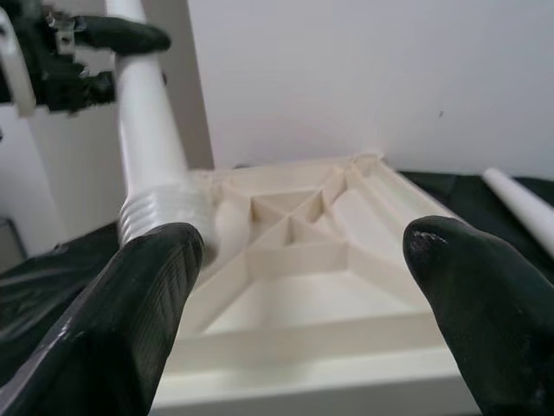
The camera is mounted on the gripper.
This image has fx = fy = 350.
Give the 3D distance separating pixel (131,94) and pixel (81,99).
3.1 centimeters

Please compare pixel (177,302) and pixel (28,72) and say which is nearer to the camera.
pixel (177,302)

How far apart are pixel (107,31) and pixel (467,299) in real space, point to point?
24.9 centimeters

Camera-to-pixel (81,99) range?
22.4 centimeters

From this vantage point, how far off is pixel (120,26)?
23.2 centimeters

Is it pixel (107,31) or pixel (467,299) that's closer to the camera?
pixel (467,299)

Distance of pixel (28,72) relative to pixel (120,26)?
6.8 centimeters

